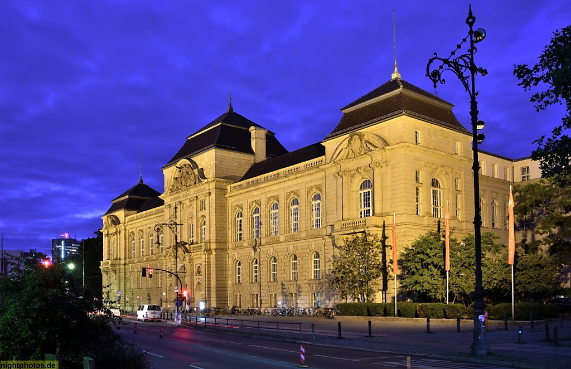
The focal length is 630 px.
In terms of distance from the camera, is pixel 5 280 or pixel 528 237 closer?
pixel 5 280

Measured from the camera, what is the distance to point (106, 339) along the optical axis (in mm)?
13789

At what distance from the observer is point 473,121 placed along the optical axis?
2338 cm

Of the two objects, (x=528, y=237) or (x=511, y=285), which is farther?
(x=528, y=237)

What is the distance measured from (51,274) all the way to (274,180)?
5695 centimetres

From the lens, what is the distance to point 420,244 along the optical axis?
4922 centimetres

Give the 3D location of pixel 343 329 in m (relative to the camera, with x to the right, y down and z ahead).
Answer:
(3.75, 9.34, 40.38)

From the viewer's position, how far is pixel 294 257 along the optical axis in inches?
2665

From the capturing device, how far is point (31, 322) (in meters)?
12.5

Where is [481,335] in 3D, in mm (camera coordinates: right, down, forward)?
(7070, 5461, 22656)

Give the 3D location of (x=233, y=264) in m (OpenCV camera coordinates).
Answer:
(-6.33, 9.83, 77.12)

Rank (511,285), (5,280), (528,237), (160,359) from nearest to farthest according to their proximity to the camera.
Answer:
(5,280) → (160,359) → (511,285) → (528,237)

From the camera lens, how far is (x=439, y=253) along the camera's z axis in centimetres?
4772

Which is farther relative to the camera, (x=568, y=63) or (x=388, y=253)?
(x=388, y=253)

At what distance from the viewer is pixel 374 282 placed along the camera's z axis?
52719 mm

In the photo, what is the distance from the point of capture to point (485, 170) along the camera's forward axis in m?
71.6

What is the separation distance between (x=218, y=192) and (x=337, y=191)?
2218 centimetres

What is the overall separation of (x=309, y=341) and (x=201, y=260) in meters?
47.0

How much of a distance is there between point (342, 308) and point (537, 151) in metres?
35.7

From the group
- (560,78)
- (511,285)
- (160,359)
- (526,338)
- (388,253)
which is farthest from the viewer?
(388,253)

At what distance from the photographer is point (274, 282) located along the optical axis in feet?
229

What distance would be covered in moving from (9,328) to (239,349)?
16351mm

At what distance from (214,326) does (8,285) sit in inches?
1397
